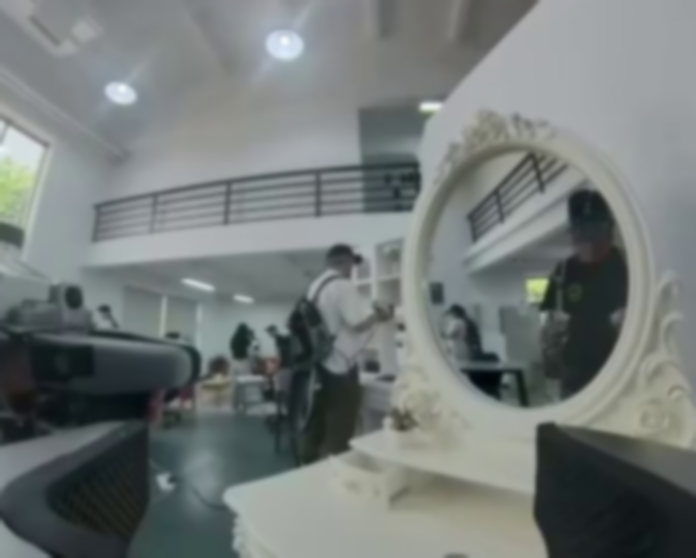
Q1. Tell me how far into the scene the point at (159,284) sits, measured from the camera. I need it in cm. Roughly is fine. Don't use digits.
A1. Five hundred six centimetres.

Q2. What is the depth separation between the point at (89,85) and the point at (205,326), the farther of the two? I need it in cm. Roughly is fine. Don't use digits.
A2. Two hundred twenty-one centimetres.

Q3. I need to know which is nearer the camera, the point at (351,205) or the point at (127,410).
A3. The point at (127,410).

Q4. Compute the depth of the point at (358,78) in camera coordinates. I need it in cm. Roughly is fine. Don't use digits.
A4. Four hundred thirty centimetres.

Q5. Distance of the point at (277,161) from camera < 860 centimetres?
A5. Yes.

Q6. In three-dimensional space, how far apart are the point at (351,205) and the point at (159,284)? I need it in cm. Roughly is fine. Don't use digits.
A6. Three hundred eighty-three centimetres.

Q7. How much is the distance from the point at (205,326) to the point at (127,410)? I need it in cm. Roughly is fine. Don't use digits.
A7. Six hundred two centimetres.

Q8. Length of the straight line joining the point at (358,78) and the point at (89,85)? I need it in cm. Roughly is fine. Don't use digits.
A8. Four hundred thirty-one centimetres.

